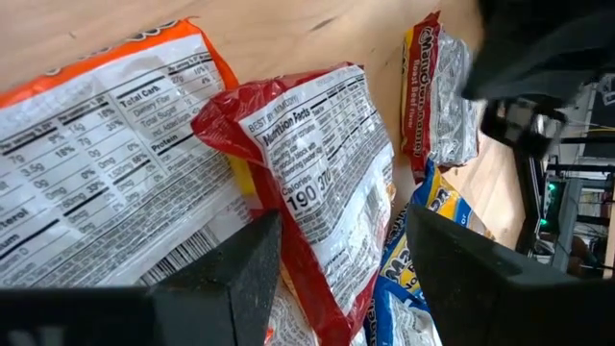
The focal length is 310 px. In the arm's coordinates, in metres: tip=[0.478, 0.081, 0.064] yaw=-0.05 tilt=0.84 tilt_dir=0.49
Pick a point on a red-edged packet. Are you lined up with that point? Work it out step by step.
Red-edged packet: pixel (322, 183)
Where the gripper would land if lowered straight down: (308, 222)
Error right in the image: about 0.009 m
Error up in the image: about 0.014 m
Image right, in the arm's axes = (cos(yaw), sin(yaw)) = (cos(-0.05), sin(-0.05)) = (0.999, -0.050)
Image up, in the arm's axes = (-sin(yaw), cos(yaw)) = (0.050, 0.999)
Move = error right * image right + error up * image up = 0.009 * (0.999, -0.050) + 0.014 * (0.050, 0.999) = (0.010, 0.014) m
Goal = tip + move = (0.478, 0.081) + (0.010, 0.014) = (0.488, 0.095) m
Length of the move = sqrt(0.010^2 + 0.014^2) = 0.017 m
Lined up (within 0.02 m)? 0.017 < 0.02, so yes
